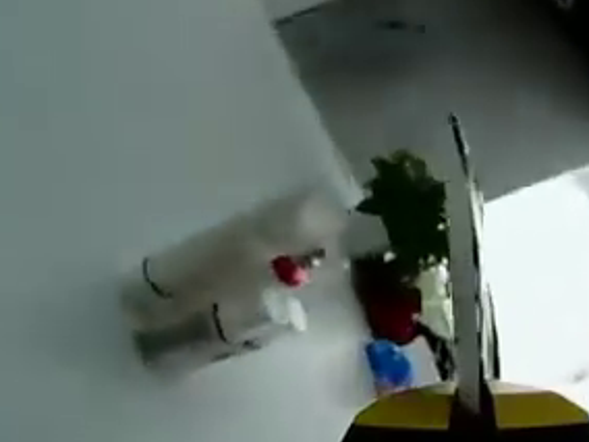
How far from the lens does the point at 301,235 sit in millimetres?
298

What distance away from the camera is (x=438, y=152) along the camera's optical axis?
2.642 meters

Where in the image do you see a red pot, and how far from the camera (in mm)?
[395,314], 1063 mm

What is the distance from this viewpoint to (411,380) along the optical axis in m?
0.889

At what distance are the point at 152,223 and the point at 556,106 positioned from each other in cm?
283.3

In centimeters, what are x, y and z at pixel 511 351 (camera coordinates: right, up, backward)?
(111.0, -72.4, -207.0)

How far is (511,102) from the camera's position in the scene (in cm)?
256.3

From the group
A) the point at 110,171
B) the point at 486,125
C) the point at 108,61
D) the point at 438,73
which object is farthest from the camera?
the point at 438,73

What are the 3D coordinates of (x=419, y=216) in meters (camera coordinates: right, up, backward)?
(0.307, 0.010, -1.045)

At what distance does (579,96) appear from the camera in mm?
2393

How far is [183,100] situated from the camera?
0.540 meters

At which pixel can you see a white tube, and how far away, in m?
(233, 247), 0.291 m

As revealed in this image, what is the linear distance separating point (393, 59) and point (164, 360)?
121.79 inches

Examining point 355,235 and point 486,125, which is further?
point 486,125

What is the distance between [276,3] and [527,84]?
1838mm

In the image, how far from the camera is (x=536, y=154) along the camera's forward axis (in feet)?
7.794

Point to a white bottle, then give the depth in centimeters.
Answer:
(289,310), 31.4 centimeters

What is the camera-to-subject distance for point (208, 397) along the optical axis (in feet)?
1.210

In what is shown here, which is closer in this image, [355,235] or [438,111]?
[355,235]

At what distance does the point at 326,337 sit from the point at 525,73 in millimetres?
2690
